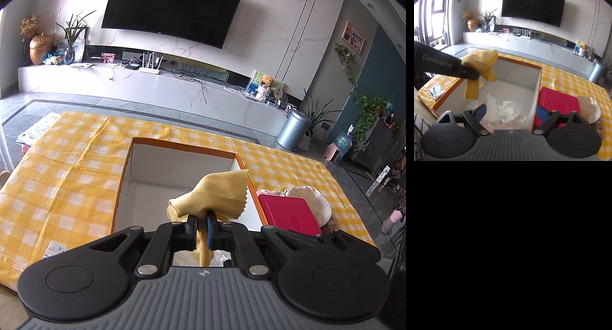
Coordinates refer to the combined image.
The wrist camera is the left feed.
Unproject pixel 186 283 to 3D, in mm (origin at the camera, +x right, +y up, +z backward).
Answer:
(-6, -37, -54)

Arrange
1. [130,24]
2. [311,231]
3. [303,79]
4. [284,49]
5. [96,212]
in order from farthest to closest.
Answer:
[303,79] > [284,49] > [130,24] > [96,212] > [311,231]

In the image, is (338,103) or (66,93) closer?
(66,93)

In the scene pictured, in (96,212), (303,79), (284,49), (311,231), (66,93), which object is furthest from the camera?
(303,79)

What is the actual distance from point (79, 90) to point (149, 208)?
5.844ft

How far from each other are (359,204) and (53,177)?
2446 millimetres

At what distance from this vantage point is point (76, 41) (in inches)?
49.70

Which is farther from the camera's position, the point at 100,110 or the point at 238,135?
the point at 238,135

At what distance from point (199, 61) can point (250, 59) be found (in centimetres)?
53.0

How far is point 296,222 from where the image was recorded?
0.917 ft

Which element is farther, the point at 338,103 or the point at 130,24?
the point at 338,103

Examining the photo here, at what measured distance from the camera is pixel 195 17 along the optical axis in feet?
4.269

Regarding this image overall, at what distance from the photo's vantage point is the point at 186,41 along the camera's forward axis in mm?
1533

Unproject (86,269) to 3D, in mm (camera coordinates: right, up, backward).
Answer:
(-43, -36, -52)

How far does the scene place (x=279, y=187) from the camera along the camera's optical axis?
0.552 m

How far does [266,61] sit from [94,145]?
192.4 cm

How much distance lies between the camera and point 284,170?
64.0cm

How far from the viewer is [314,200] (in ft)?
1.386

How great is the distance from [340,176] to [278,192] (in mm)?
2079

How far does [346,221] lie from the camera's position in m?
0.528

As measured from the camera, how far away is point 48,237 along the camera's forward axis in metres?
0.228

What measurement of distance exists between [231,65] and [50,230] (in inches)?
78.12

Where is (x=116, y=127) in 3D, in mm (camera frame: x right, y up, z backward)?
(-268, 129, -532)
